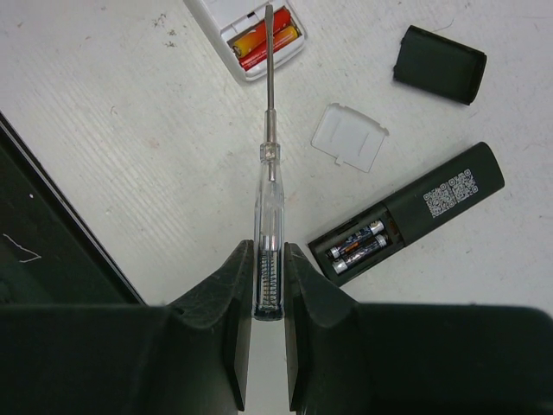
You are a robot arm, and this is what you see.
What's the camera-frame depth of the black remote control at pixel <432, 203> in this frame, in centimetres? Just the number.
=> 24
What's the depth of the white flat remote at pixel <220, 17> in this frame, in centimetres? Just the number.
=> 21
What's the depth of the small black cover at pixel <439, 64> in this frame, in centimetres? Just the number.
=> 24
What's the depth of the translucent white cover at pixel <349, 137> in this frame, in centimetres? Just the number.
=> 24
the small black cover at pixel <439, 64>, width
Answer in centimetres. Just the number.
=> 4
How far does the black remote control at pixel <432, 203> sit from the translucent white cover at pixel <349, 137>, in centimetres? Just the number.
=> 8
